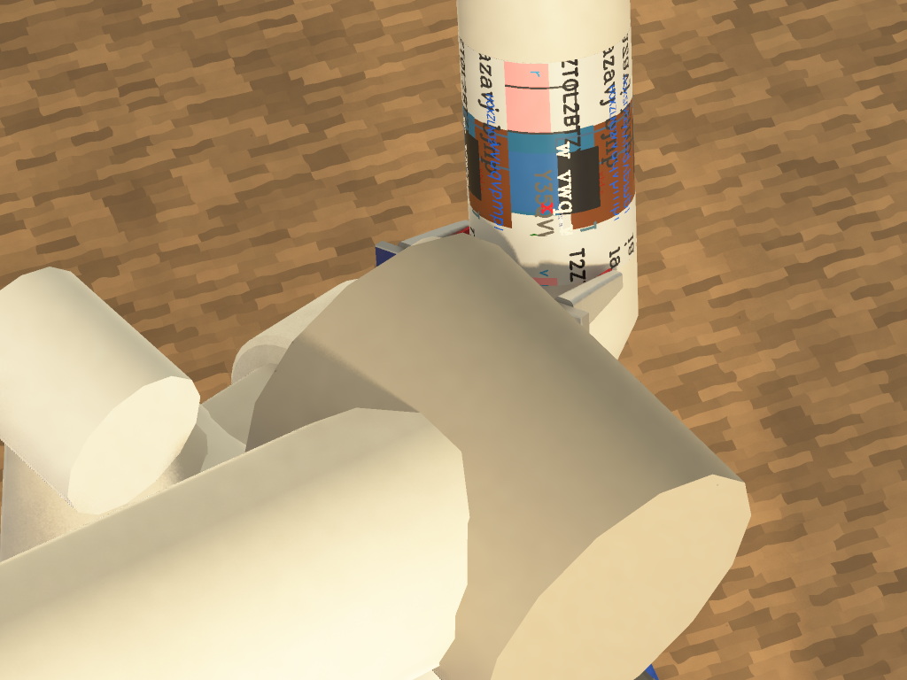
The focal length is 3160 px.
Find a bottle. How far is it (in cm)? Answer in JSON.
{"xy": [554, 143], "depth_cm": 137.9}
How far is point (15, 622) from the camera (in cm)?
84.0
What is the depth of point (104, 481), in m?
1.20
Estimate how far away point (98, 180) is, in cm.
315.3
